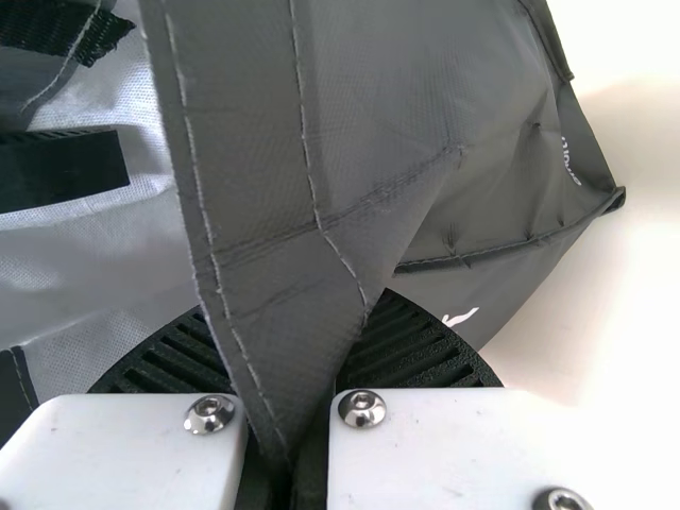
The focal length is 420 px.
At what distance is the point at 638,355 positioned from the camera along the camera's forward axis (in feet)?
1.000

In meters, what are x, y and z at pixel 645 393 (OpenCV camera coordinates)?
(0.218, 0.100, 0.295)

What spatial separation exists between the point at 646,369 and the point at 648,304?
0.158 feet

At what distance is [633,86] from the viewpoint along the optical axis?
372 millimetres

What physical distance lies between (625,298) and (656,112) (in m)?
0.166

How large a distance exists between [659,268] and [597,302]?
0.049m

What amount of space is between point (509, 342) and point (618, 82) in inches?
10.28

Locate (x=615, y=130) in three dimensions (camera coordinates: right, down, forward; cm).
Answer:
(24.6, -11.1, 36.9)

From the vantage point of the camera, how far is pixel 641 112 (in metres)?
0.361

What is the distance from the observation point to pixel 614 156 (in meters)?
0.362

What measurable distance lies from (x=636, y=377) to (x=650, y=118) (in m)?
0.220

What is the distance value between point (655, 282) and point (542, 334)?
90 millimetres

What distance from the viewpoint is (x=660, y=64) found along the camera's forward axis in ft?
1.199

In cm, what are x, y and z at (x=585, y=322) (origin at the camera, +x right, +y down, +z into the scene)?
(19.7, 5.5, 33.3)

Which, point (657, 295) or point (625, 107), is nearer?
point (657, 295)

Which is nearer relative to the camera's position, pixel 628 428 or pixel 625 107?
pixel 628 428

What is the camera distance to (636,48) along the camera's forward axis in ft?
1.255

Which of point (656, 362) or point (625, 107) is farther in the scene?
point (625, 107)

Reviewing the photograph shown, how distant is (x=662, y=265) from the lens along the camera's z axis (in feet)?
1.033

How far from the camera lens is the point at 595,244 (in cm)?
34.8

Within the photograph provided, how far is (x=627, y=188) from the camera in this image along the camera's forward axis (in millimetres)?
348
